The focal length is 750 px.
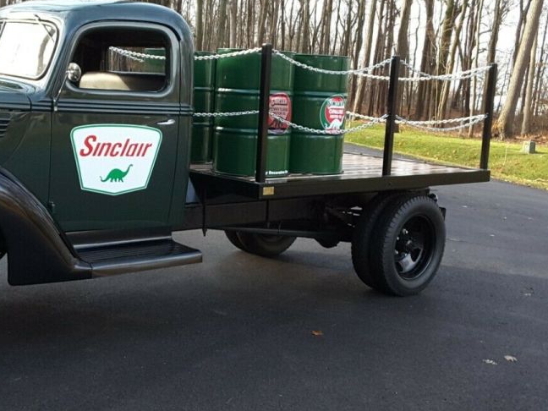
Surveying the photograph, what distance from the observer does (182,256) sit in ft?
16.1

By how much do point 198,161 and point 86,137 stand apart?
1197 millimetres

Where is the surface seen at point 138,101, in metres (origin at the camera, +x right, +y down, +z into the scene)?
(-0.88, -0.68, 4.79)

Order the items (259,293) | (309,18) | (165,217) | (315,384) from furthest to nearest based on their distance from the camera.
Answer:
(309,18)
(259,293)
(165,217)
(315,384)

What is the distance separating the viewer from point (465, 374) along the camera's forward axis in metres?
4.63

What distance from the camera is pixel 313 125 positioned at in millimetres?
5614

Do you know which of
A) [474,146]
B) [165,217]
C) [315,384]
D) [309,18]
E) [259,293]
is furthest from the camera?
[309,18]

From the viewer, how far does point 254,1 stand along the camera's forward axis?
45069 mm

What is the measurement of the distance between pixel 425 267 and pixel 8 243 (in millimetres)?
3769

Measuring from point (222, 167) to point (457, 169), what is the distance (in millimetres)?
2440

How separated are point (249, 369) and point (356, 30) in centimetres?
4509

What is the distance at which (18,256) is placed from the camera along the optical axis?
166 inches

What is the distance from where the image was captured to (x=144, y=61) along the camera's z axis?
550 centimetres

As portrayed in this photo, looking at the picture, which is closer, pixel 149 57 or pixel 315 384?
pixel 315 384

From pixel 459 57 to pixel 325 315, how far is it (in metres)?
38.8

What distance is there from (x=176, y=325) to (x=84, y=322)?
62cm

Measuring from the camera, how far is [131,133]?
15.7 feet

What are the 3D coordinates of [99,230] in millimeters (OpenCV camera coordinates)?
(-1137, 162, 4792)

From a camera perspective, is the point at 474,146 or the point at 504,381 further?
the point at 474,146

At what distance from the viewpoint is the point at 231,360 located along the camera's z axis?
4.52 meters

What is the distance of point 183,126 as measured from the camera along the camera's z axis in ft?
16.5

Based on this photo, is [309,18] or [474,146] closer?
[474,146]

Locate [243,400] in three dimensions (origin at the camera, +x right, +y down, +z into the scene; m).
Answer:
(-0.17, 1.03, 3.95)
